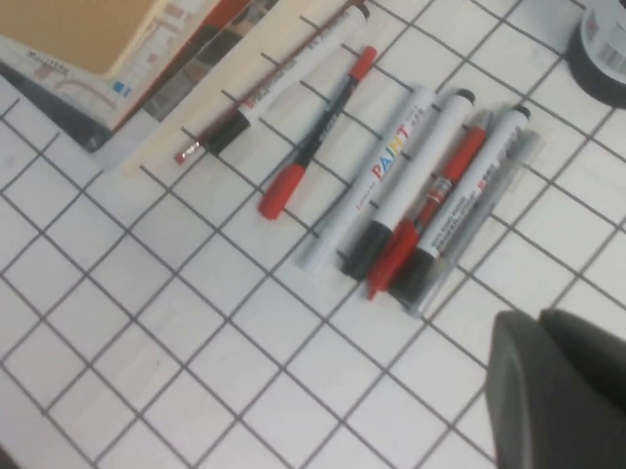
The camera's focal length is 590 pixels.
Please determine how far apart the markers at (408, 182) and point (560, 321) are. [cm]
27.3 cm
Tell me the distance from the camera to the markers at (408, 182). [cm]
37.4 cm
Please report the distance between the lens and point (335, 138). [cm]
40.4 cm
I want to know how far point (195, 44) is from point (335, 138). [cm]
11.0 cm
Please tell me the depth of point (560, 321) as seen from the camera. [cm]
10.7 cm
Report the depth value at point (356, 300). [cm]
37.0 cm
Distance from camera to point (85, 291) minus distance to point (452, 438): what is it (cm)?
5.5 cm
